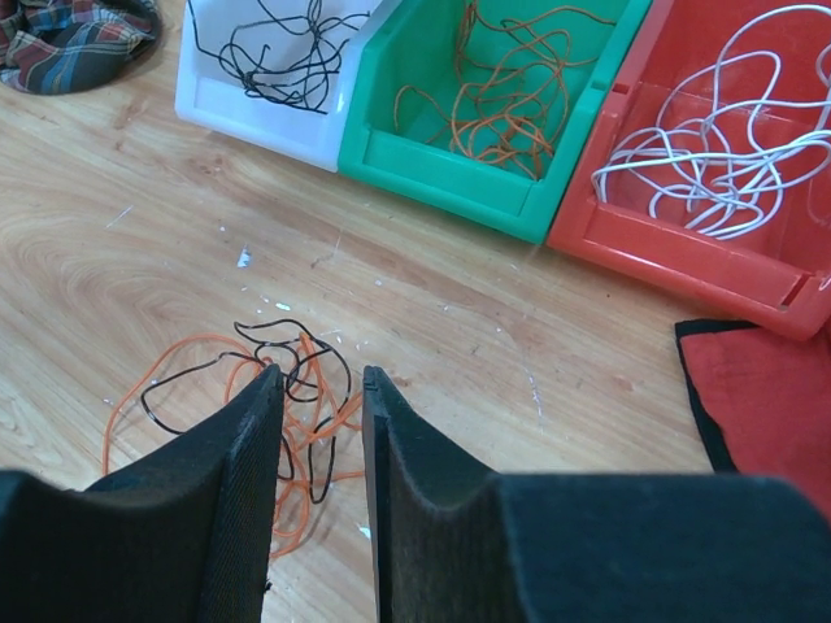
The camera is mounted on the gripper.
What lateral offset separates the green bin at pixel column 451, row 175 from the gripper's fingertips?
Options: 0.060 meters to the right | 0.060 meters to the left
0.060 meters to the right
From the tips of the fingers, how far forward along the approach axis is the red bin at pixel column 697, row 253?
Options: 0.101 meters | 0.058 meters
0.101 meters
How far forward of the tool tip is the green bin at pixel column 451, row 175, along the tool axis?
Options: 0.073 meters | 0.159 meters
0.159 meters
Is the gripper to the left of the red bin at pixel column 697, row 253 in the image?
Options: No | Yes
Yes
